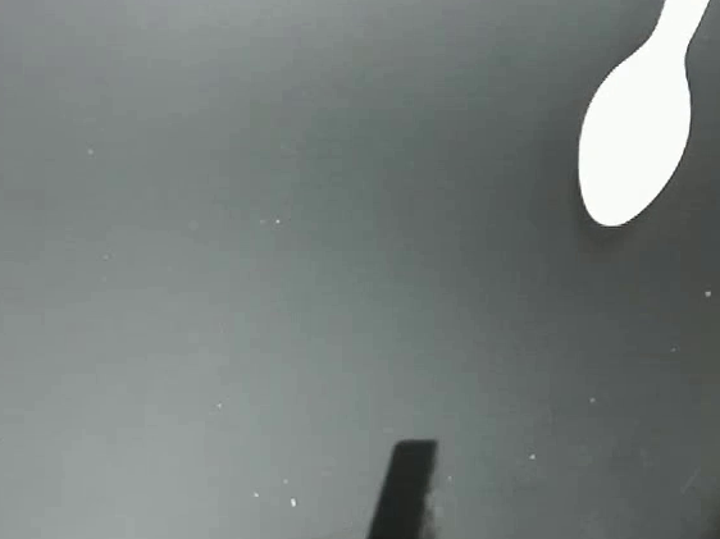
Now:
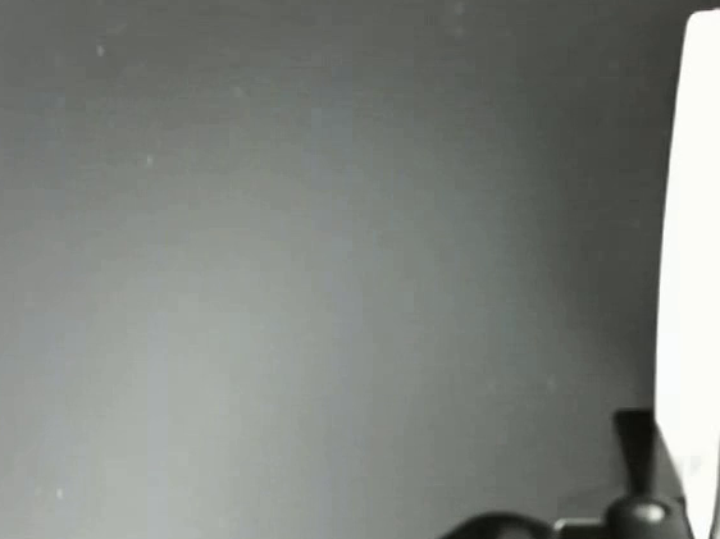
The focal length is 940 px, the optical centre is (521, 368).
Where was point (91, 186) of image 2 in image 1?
out of view
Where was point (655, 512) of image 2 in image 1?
on the gripper
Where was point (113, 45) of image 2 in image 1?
out of view
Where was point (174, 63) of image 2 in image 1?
out of view
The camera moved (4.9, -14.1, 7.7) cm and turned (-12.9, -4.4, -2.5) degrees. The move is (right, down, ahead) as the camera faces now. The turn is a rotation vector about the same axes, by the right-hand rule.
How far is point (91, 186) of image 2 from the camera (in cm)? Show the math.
Match in image 1: out of view, so can't triangulate
Depth ~ 16.6 cm
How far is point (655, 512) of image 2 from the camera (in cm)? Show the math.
Match in image 1: it moves with the camera, so can't triangulate
Depth ~ 12.7 cm
